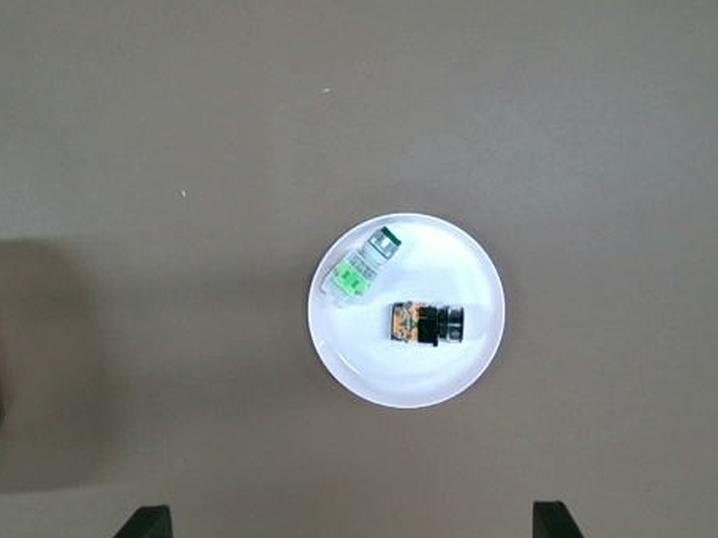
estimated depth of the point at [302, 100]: 0.584 m
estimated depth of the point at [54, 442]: 0.636 m
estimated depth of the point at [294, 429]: 0.612 m
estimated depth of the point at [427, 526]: 0.607 m
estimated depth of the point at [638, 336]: 0.572 m
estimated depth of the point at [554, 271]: 0.575 m
